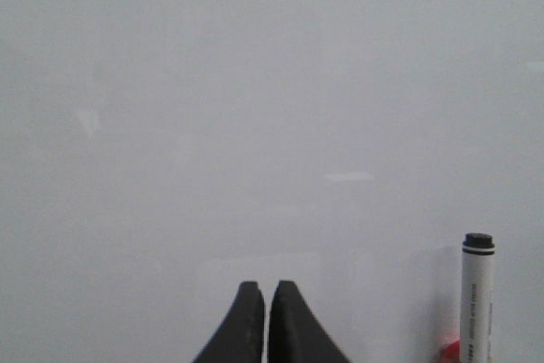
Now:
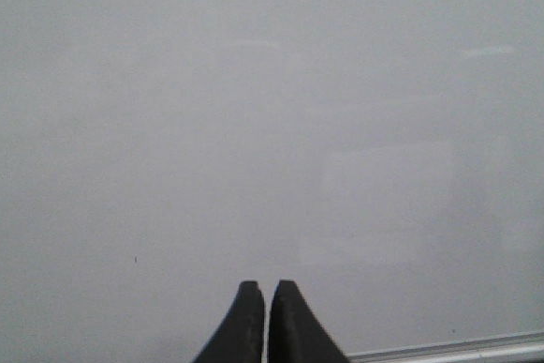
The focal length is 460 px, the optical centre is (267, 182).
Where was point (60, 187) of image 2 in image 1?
out of view
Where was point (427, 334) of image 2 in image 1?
out of view
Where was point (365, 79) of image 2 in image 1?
[211, 227]
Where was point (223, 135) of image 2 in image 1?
[31, 285]
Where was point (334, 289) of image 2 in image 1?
out of view
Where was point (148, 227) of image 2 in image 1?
out of view
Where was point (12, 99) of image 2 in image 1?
out of view
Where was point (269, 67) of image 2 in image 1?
[98, 207]
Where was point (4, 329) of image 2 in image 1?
out of view
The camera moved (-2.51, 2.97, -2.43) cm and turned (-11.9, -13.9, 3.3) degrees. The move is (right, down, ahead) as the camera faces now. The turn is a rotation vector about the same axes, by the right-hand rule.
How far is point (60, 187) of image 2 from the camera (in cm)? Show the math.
Match in image 1: out of view, so can't triangulate
Estimated depth: about 25.7 cm
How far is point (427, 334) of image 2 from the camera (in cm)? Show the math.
Match in image 1: out of view, so can't triangulate
Estimated depth: about 29.1 cm
